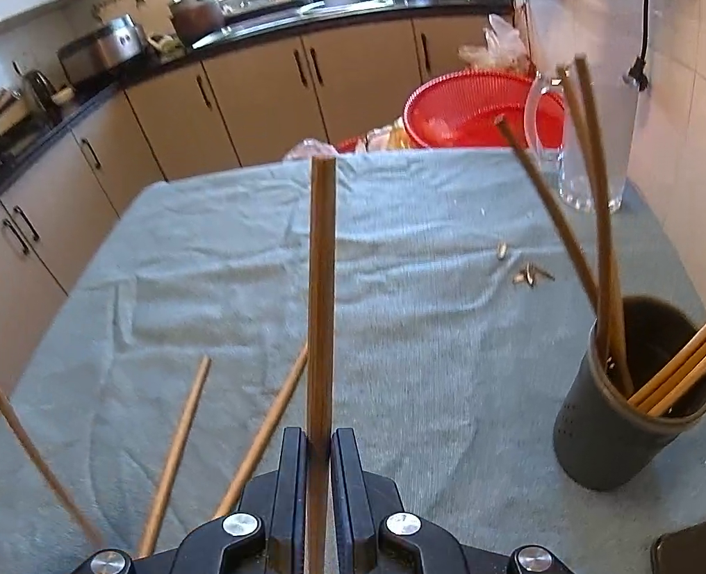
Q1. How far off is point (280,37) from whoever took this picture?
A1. 125.5 cm

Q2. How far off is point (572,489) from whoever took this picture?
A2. 22.6 cm

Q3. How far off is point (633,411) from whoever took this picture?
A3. 16.3 cm

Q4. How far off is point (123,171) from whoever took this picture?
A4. 139.8 cm

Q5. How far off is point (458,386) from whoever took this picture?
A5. 29.6 cm

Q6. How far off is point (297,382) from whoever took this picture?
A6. 31.8 cm

